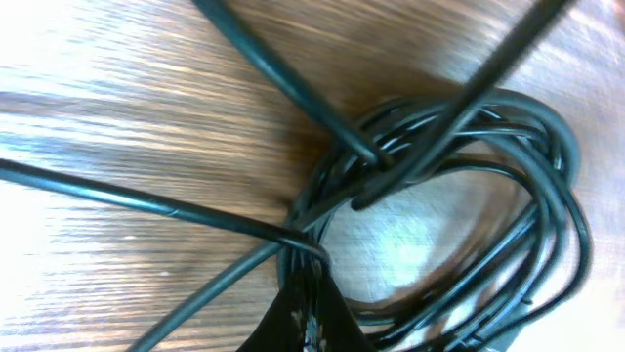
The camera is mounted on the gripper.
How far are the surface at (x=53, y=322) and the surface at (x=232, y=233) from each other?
5.3 cm

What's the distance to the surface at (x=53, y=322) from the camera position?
8.4 cm

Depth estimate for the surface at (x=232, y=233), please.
9.0 cm

